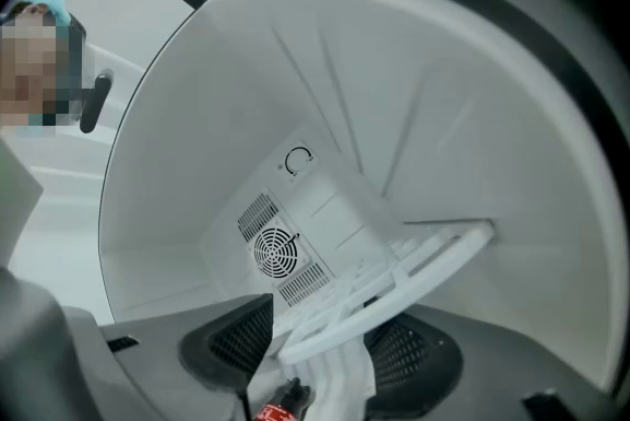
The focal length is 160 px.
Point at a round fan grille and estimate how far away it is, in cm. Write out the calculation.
Pixel: (274, 247)
Endpoints: (276, 227), (276, 277)
Span in the image = 277 - 227 = 50 px
Physical span ≈ 8.1 cm
Depth = focal length * physical span / span in the image = 160 * 8.1 / 50 = 25.9 cm
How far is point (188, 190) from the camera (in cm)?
20.2
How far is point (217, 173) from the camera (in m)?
0.219
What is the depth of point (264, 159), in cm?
25.7
